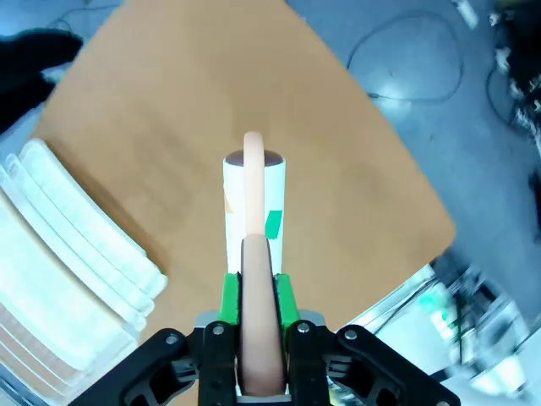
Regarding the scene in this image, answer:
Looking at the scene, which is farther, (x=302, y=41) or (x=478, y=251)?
(x=478, y=251)

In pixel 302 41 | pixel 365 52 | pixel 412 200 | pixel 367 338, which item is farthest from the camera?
pixel 365 52

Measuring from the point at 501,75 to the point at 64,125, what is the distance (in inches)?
64.99

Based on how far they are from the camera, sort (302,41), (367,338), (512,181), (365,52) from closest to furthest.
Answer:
(367,338)
(302,41)
(365,52)
(512,181)

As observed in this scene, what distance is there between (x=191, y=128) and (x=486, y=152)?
1.42 meters

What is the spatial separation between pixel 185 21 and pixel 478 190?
1489 mm

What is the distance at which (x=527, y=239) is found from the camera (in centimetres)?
136.4

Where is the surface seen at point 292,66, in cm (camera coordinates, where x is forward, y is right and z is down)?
(34.5, 2.6, -17.3)

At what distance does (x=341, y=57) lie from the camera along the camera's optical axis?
3.604 feet

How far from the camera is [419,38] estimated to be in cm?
105.2

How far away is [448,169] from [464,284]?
22.77 inches

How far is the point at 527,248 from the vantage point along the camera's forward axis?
138.0 centimetres

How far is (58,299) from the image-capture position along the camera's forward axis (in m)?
0.44

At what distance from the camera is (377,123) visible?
367 millimetres

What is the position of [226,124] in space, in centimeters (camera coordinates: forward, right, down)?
(37.3, -5.5, -10.6)

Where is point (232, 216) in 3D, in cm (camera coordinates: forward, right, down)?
(19.9, -2.5, 0.4)

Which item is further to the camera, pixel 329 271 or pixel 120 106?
pixel 329 271

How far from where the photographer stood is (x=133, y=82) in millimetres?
354

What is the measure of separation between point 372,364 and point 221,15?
1.254 feet

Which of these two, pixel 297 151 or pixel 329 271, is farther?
pixel 329 271

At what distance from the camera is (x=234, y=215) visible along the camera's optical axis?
0.20m

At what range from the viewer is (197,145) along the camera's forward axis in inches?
15.08

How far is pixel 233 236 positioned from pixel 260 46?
255 millimetres
